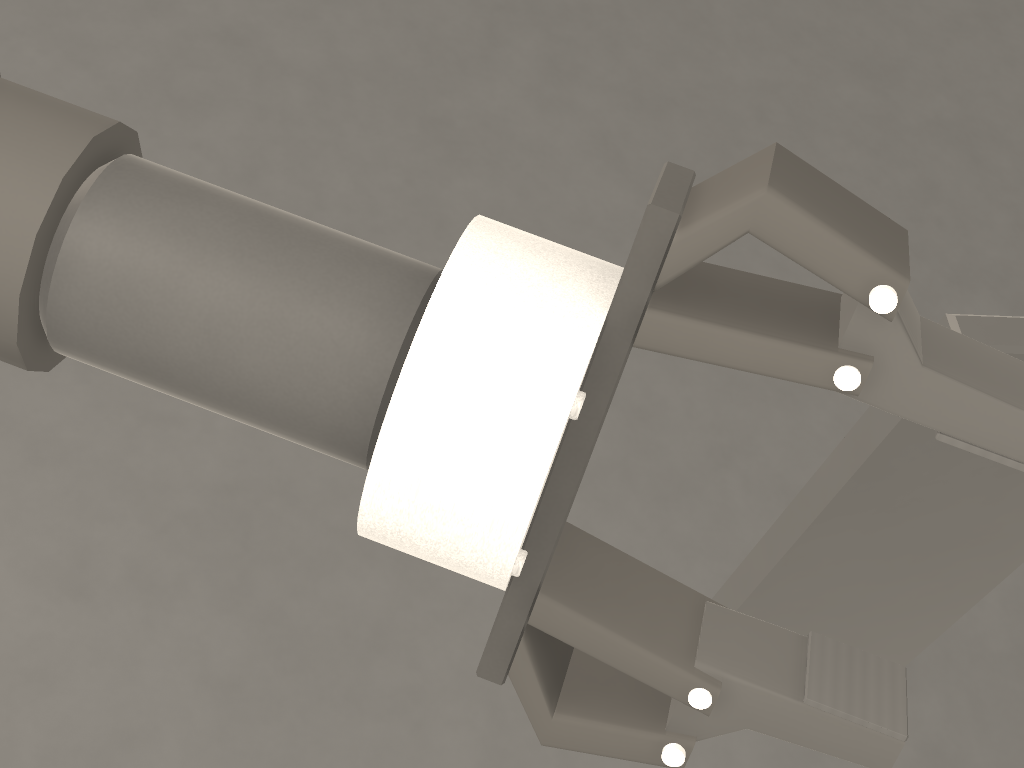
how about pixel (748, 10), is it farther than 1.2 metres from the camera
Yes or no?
yes
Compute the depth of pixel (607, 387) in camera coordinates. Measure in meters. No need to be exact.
0.3
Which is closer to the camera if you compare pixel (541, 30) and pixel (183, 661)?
pixel (183, 661)
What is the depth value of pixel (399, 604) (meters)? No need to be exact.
1.5
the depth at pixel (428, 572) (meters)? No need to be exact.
1.5
